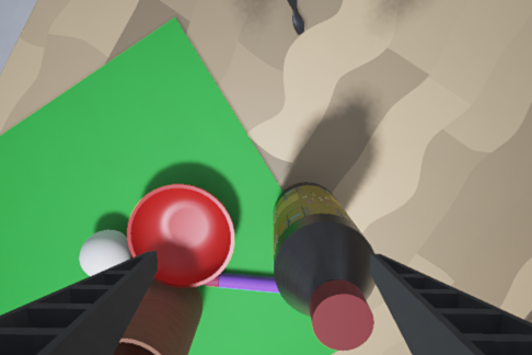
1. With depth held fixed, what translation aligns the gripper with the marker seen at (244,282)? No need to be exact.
2 cm left / 11 cm down
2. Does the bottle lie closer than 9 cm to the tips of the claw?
yep
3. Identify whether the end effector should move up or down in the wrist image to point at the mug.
down
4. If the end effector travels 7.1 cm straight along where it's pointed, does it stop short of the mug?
yep
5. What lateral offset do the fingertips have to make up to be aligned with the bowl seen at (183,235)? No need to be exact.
8 cm left
